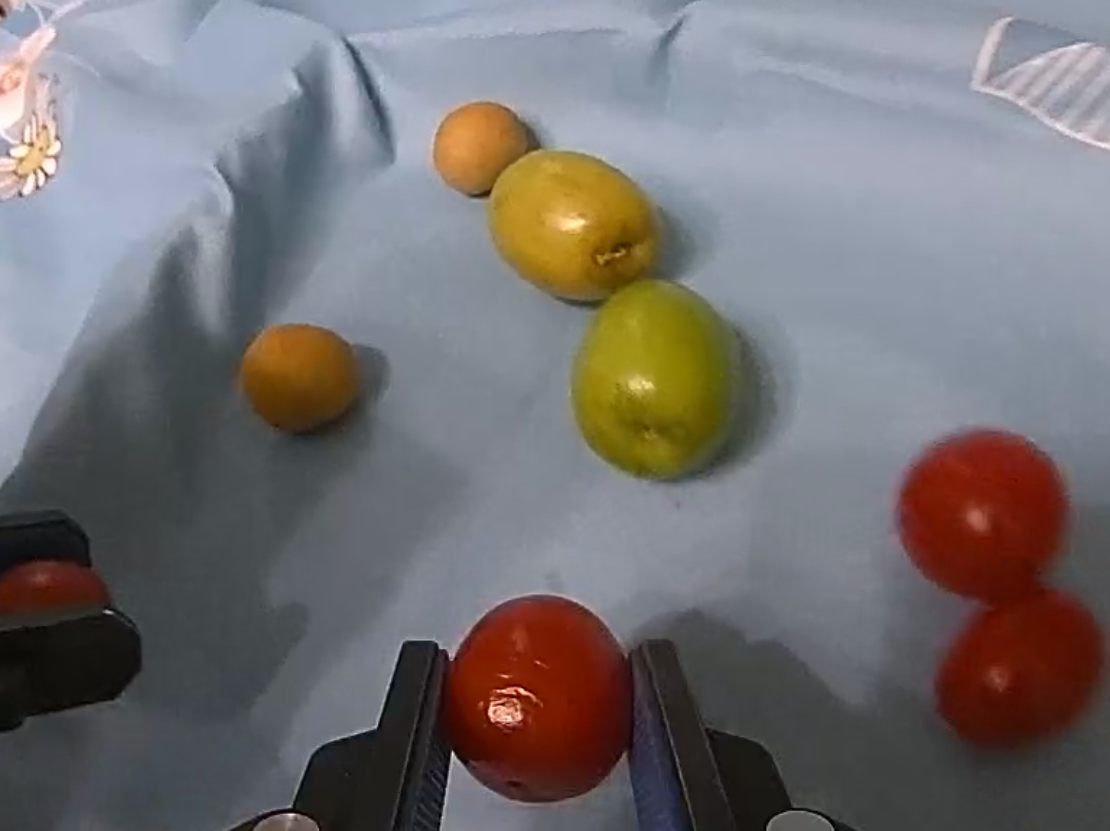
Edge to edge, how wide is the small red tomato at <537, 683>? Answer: 2.3 centimetres
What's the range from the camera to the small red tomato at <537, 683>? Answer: 10.4 centimetres
